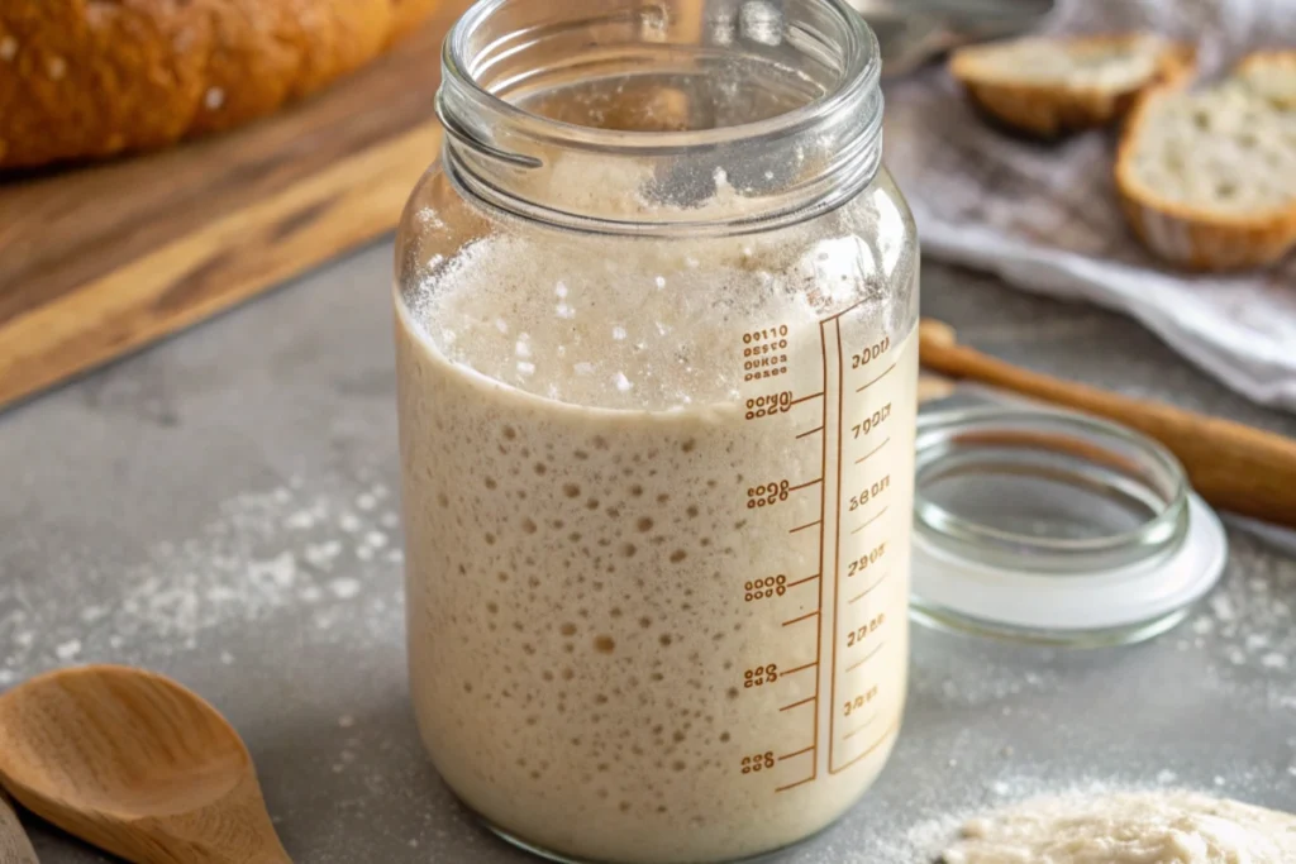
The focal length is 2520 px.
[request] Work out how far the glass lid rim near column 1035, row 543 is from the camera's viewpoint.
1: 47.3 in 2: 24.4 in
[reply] 2: 24.4 in
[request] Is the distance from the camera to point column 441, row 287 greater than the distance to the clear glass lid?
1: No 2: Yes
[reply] 1: No
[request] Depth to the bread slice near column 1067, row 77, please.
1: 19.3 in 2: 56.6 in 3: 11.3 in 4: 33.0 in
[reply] 4: 33.0 in
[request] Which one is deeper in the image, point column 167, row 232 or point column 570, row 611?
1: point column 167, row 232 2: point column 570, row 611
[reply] 1: point column 167, row 232
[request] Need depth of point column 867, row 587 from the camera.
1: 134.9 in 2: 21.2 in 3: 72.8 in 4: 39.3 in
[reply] 2: 21.2 in
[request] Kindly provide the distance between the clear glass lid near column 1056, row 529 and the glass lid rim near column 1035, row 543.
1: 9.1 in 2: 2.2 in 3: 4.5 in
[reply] 2: 2.2 in
